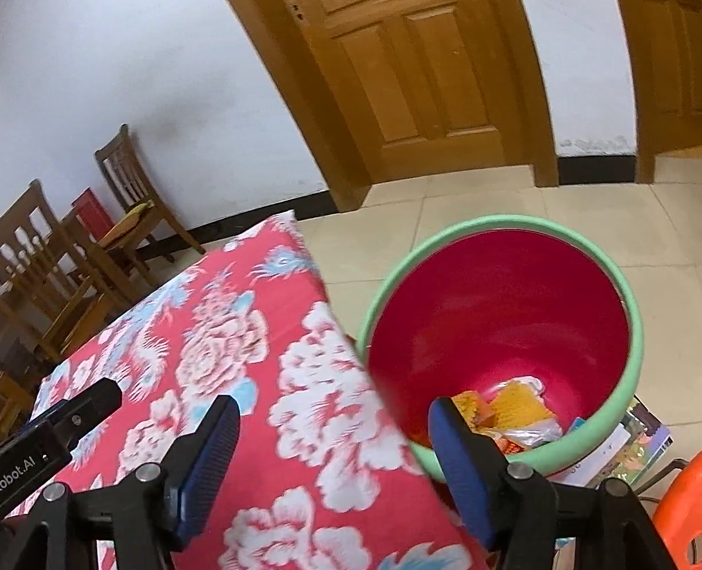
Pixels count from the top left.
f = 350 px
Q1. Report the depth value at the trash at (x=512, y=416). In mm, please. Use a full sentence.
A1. The camera is separated from the trash at (x=512, y=416) by 377 mm.

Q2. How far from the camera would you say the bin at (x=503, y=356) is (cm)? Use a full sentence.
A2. The bin at (x=503, y=356) sits 41.7 cm from the camera.

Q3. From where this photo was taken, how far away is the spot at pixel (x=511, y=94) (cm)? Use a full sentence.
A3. The range from the camera to the spot at pixel (x=511, y=94) is 117.6 cm.

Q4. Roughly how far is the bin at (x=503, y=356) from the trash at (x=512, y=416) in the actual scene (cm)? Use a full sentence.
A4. The bin at (x=503, y=356) and the trash at (x=512, y=416) sit about 7.9 cm from each other.

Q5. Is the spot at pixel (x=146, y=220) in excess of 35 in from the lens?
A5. Yes

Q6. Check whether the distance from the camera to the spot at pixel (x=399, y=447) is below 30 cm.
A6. Yes

